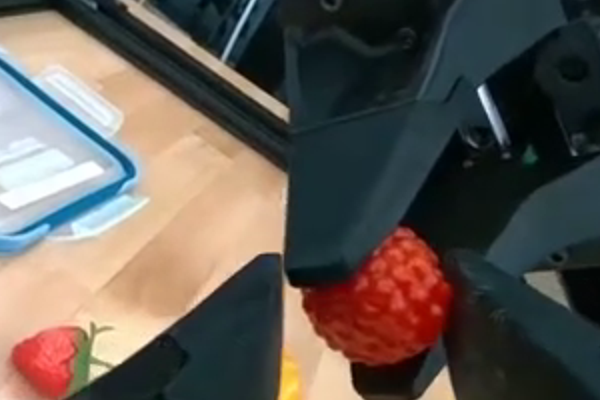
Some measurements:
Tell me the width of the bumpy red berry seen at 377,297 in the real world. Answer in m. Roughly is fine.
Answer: approximately 0.02 meters
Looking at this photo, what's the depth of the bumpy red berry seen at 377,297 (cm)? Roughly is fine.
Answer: approximately 10 centimeters
